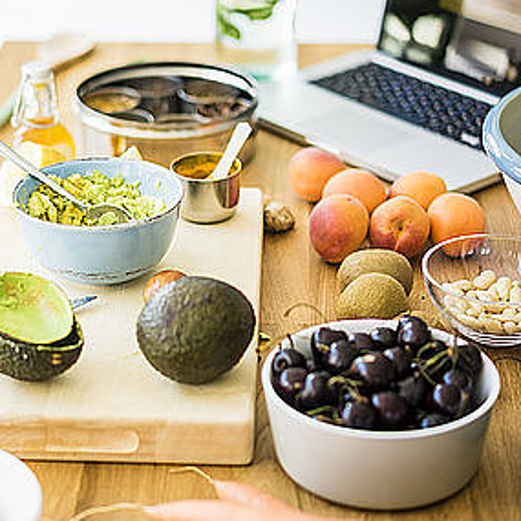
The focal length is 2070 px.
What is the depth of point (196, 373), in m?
1.458
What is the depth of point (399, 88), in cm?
209.2
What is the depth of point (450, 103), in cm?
203.3
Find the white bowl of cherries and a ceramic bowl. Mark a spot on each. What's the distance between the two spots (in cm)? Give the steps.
White bowl of cherries: at (379, 412), depth ≈ 136.5 cm
Ceramic bowl: at (379, 448), depth ≈ 135.7 cm
Difference in the image plane ≈ 2.3 cm
Depth difference = 136.5 − 135.7 = 0.8 cm
Distance = √(difference in the image plane² + depth difference²) = √(2.3² + 0.8²) = 2.4 cm
